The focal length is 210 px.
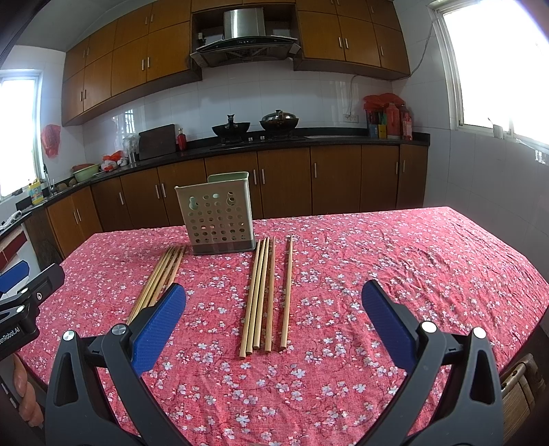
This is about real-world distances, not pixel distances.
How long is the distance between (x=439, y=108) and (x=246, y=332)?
2062 millimetres

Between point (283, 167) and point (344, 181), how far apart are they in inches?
19.14

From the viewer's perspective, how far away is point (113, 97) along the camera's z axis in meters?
1.237

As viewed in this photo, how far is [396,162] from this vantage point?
4.952 feet

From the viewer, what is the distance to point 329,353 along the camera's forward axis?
0.196m

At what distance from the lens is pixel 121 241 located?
0.473 metres

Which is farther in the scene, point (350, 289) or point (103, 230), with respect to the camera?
point (103, 230)

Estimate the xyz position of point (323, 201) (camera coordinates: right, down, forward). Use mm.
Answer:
(381, -167, 1607)

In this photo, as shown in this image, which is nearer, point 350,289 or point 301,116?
point 350,289

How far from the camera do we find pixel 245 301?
0.928 feet

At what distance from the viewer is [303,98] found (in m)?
1.772

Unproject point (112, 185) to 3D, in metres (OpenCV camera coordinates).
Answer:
(-1.346, -0.310, 1.363)

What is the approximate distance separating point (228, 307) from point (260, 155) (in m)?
1.290

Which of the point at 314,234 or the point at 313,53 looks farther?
the point at 313,53

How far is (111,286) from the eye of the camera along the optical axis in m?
0.303

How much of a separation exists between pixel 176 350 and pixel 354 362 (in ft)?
0.671

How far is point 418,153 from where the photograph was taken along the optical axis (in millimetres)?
1487

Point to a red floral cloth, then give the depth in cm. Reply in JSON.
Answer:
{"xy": [395, 268], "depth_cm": 31.3}

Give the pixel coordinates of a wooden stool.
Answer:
(522, 388)

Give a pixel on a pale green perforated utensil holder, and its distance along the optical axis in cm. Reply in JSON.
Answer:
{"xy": [218, 219], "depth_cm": 37.7}
